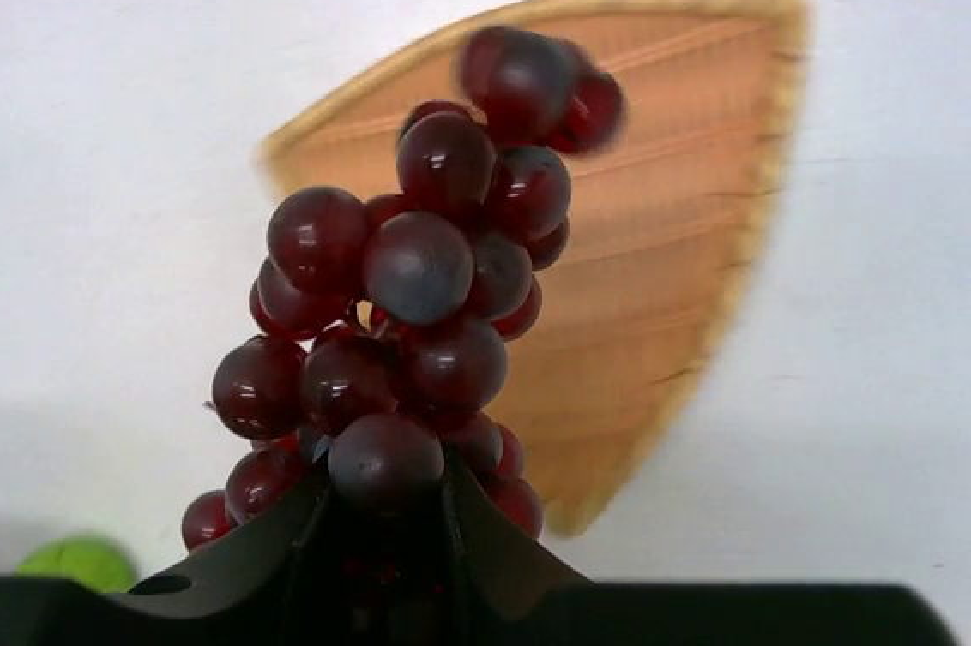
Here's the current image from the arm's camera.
(1) Suppose the image is rotated so its left edge becomes the top edge. Would the dark fruit at (256, 382) be above or below the green fruit at (88, 561)?
Solution: below
(2) Which would a vertical shutter slit moving right-to-left across the frame expose last, the green fruit at (88, 561) or the dark fruit at (256, 382)?
Solution: the green fruit
